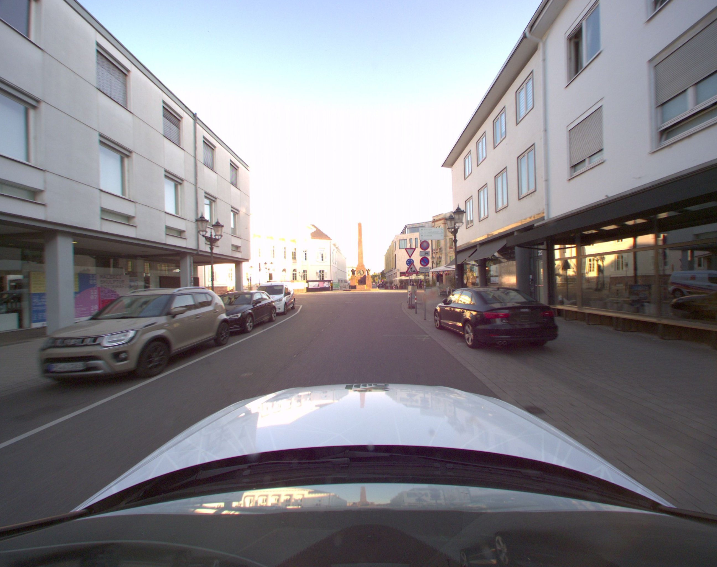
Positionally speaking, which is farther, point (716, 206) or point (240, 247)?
point (240, 247)

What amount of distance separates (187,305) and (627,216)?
10288 mm

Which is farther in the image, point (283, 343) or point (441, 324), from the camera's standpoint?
point (441, 324)

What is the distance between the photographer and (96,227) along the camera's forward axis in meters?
9.96

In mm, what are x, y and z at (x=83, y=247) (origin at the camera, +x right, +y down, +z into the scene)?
(-12564, -1523, 12050)

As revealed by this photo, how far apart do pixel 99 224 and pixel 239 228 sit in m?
11.3

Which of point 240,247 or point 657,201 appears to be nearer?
point 657,201

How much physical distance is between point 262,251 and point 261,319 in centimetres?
4796

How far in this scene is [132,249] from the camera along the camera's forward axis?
13179mm

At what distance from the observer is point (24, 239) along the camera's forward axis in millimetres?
9430

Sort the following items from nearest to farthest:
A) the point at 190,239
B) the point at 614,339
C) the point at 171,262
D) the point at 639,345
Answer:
the point at 639,345 < the point at 614,339 < the point at 190,239 < the point at 171,262

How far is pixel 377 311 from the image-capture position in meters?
14.5

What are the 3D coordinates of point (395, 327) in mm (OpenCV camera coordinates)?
(1113, 1550, 9323)

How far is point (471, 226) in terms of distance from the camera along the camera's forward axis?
725 inches

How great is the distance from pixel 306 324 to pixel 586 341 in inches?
336

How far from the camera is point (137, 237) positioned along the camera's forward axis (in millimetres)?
11771

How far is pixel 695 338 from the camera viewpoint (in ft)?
19.8

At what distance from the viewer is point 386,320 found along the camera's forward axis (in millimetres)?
11017

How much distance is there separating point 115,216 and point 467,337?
1418 cm

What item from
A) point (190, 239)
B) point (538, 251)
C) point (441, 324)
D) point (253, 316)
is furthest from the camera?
point (190, 239)

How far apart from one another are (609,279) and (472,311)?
833cm

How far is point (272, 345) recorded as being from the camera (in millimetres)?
6873

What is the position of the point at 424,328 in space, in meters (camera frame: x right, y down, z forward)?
(2.05, 1.54, 9.00)
